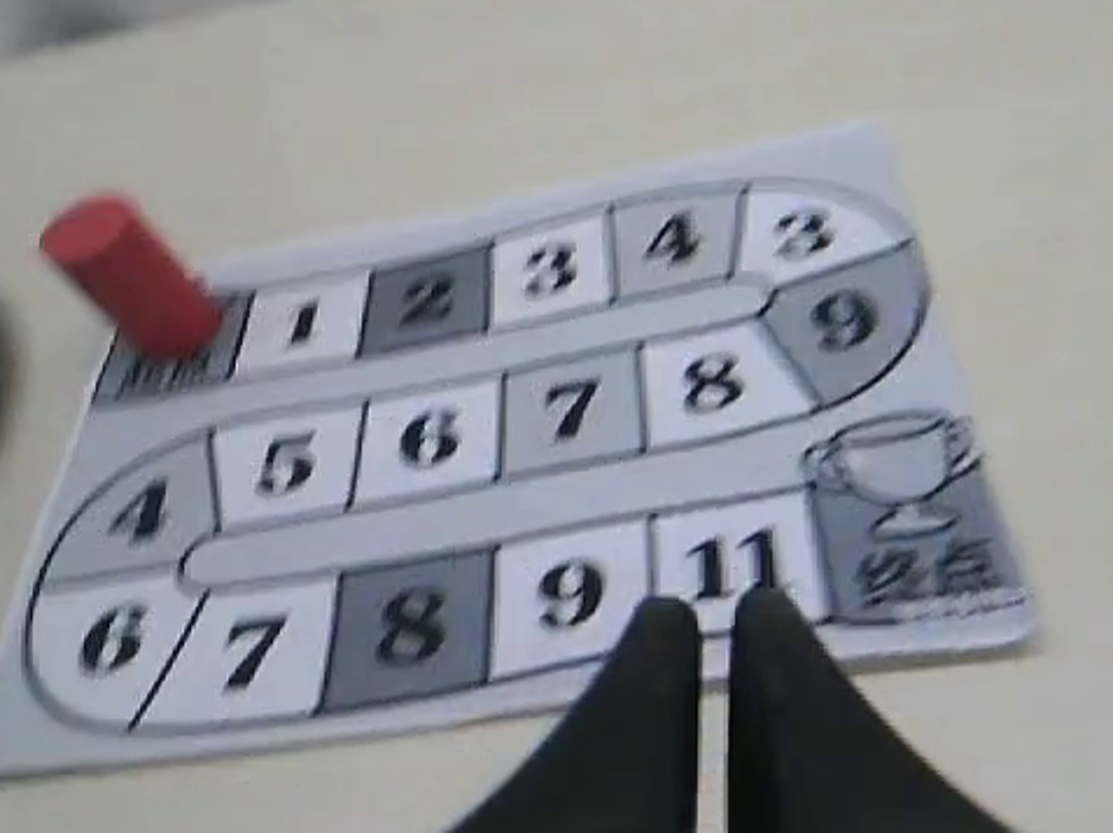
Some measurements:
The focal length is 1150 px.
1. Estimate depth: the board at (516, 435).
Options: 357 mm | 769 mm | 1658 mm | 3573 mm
357 mm
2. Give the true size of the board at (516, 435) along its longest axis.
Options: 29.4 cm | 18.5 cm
29.4 cm
